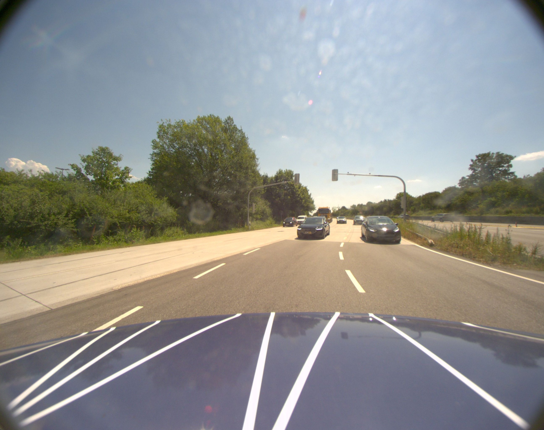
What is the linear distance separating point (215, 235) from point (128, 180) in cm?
905

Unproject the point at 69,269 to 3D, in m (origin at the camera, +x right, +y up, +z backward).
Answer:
(-7.17, -1.83, -6.73)

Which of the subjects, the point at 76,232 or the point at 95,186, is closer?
the point at 76,232

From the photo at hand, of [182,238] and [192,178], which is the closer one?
[182,238]

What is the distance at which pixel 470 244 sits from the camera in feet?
25.9

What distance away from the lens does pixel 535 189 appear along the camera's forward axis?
87.6 ft

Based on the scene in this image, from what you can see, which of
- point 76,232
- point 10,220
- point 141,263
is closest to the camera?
point 141,263

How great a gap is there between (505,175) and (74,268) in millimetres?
64414

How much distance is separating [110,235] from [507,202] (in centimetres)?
5171

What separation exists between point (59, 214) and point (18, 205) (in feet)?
4.92

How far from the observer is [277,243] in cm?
1132

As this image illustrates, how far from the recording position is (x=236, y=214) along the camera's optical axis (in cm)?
2727

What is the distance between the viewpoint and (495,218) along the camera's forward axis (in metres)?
29.5

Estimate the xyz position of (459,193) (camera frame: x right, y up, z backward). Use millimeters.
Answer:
(39923, 4961, -40830)

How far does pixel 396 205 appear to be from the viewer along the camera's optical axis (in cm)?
7958

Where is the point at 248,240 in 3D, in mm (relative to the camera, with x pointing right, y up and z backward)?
(-1763, -1664, -13872)

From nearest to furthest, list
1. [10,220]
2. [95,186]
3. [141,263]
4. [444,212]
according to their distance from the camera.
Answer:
[141,263] → [10,220] → [95,186] → [444,212]

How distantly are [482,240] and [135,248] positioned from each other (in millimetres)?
17099

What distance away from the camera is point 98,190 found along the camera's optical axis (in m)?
15.0

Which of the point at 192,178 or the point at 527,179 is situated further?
the point at 527,179

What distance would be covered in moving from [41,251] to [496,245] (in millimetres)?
18909

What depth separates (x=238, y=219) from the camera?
26985 millimetres

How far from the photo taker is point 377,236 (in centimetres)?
1102
